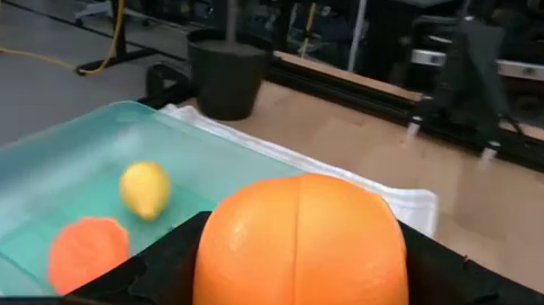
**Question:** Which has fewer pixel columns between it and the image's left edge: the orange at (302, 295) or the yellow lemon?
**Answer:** the yellow lemon

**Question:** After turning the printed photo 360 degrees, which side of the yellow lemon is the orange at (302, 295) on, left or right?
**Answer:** right

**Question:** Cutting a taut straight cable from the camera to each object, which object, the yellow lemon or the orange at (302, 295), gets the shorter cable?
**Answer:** the orange

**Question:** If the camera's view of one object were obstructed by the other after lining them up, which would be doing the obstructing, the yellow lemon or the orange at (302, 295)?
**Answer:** the orange

